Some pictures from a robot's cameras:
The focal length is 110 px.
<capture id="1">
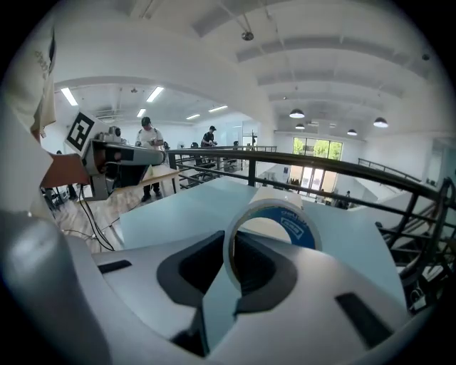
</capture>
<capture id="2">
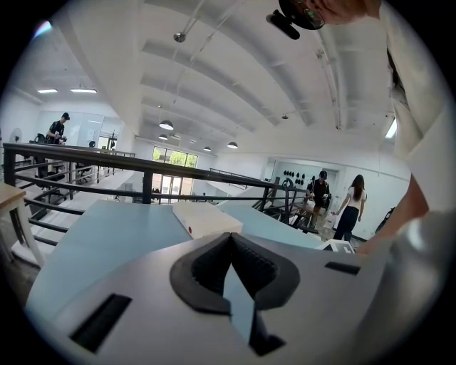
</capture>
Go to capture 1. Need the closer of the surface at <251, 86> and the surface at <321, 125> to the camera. Of the surface at <321, 125> and the surface at <251, 86>, the one nearer the lens is the surface at <251, 86>.
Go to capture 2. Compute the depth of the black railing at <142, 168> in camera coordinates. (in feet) The black railing at <142, 168> appears at a camera distance of 1.9 feet.
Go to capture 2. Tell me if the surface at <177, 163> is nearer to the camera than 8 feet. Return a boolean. False
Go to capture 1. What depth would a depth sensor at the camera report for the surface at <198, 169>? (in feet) By my estimate, the surface at <198, 169> is 4.3 feet from the camera.
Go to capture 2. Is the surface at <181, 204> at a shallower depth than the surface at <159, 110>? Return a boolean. True
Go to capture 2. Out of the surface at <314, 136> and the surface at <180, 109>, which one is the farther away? Depth comparison of the surface at <314, 136> and the surface at <180, 109>: the farther is the surface at <180, 109>.
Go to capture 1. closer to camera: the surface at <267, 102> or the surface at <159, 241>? Of the surface at <267, 102> and the surface at <159, 241>, the lower depth value goes to the surface at <159, 241>.
